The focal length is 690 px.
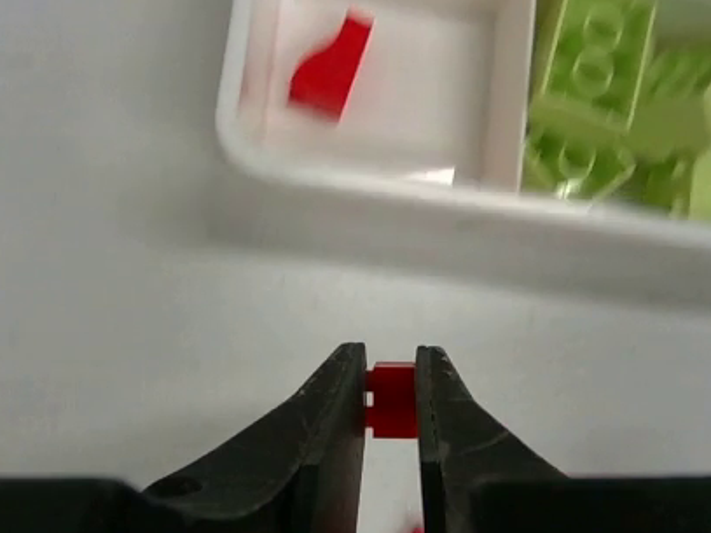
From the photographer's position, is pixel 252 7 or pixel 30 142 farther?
pixel 30 142

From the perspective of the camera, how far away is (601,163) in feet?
0.758

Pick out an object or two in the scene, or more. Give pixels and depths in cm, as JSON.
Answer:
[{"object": "red lego", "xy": [392, 399], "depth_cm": 14.6}]

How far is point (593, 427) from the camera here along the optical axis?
0.249 metres

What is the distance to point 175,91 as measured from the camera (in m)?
0.238

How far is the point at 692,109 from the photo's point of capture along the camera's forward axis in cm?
20.8

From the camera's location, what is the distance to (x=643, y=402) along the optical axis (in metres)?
0.253

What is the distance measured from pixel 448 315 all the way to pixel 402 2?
0.113 m

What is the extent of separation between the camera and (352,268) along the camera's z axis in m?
0.241

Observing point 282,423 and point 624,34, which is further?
point 624,34

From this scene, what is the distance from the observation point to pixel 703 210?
22.4 centimetres

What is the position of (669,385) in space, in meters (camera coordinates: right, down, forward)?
(0.123, 0.047, 0.255)

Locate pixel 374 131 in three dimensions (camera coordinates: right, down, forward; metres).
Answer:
(0.007, -0.047, 0.244)

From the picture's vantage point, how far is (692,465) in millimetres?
253

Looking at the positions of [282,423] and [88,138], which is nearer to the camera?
[282,423]

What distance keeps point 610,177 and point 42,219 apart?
188 millimetres

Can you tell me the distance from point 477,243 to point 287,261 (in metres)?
0.069

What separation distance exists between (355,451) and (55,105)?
16.8 cm
